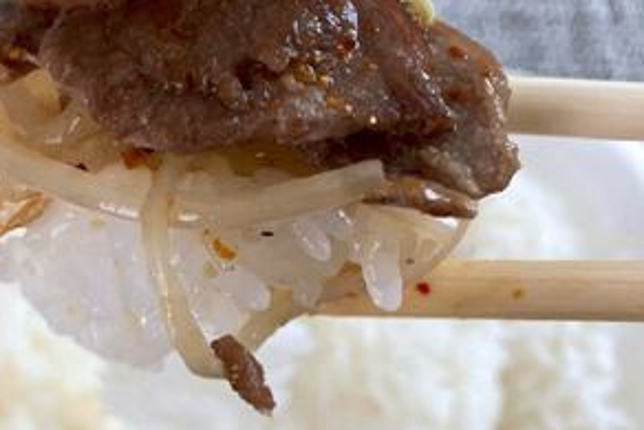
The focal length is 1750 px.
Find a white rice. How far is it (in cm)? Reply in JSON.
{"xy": [208, 265], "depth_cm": 17.5}
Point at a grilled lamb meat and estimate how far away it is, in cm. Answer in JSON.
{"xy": [252, 20], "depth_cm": 15.7}
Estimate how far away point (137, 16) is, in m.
0.160
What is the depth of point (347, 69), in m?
0.159
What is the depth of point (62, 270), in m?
0.190
